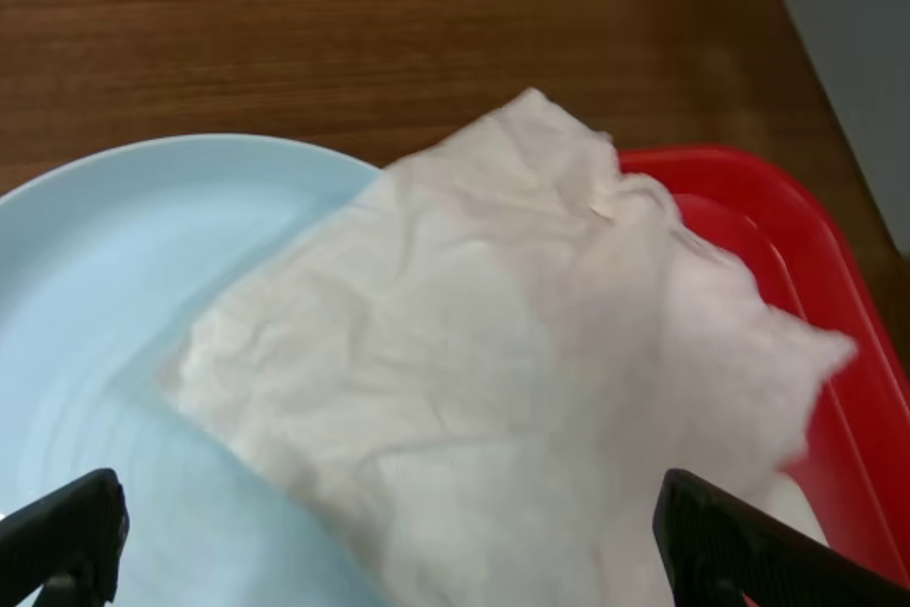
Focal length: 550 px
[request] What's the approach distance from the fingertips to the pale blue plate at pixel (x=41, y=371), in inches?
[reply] About 2.2 in along the axis.
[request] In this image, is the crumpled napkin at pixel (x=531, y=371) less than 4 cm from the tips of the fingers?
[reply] Nope
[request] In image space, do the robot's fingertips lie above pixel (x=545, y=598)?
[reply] Yep.
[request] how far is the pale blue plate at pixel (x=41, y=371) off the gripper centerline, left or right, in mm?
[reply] 97 mm left or so.
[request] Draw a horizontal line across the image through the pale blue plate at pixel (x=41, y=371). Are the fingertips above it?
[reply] Nope.
